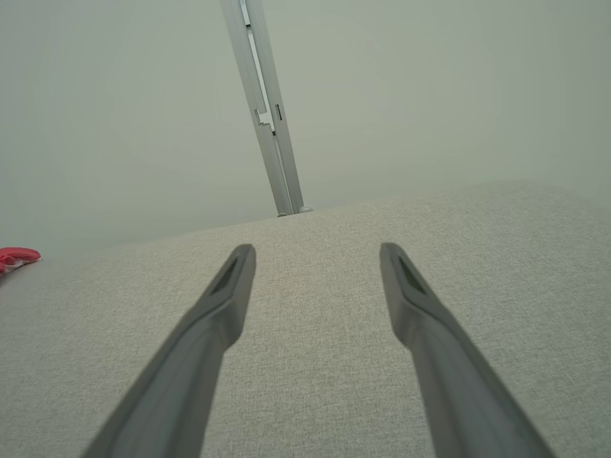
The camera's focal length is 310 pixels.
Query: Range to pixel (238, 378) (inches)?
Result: roughly 9.9 inches
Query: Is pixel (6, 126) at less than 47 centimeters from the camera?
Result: no
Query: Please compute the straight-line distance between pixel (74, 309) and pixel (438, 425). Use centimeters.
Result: roughly 44.0 centimeters
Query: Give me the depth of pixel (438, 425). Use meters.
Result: roughly 0.064 meters
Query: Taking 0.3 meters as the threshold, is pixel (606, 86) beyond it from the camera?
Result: yes
